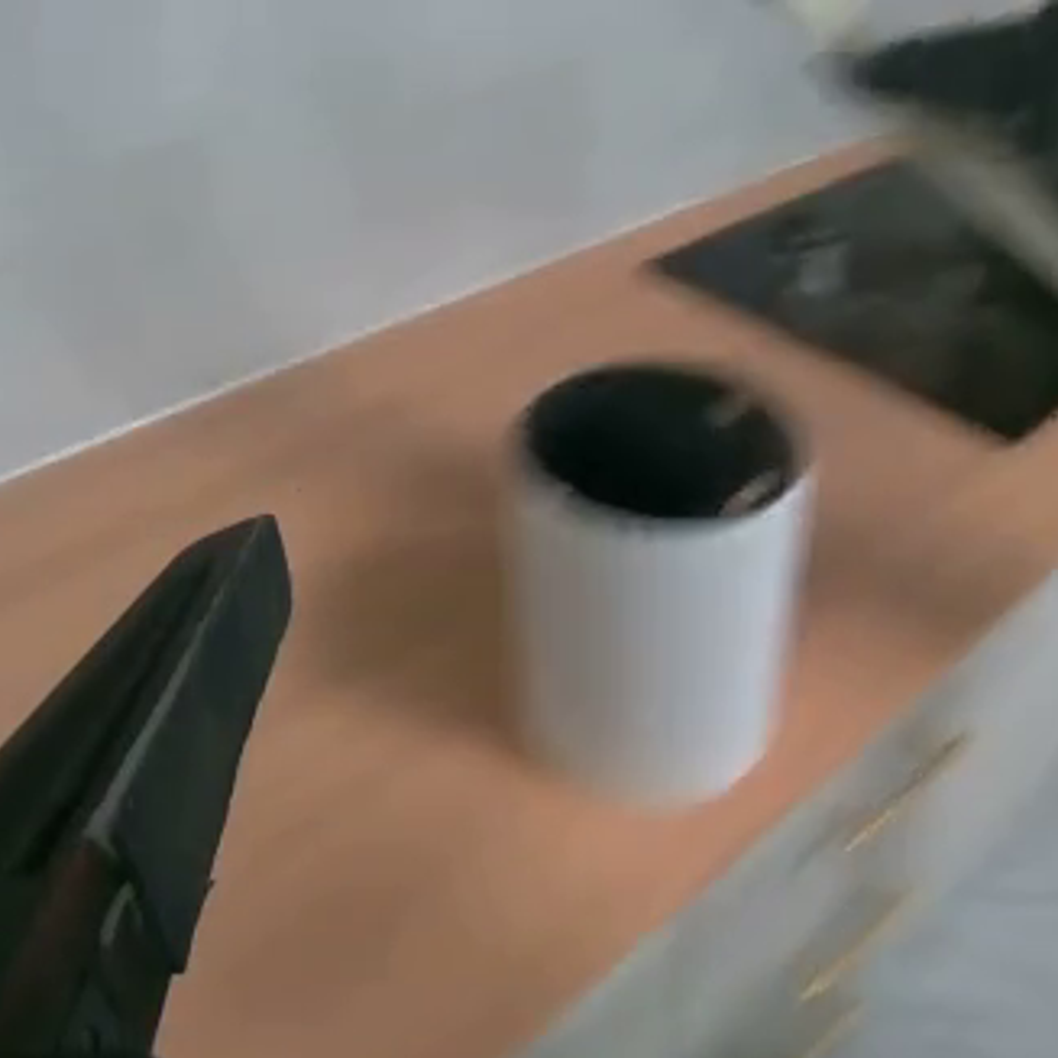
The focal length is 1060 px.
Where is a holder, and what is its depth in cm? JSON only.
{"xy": [661, 616], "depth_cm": 49.2}
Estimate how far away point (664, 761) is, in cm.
56.4
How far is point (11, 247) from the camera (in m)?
0.735
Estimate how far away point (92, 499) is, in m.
0.799
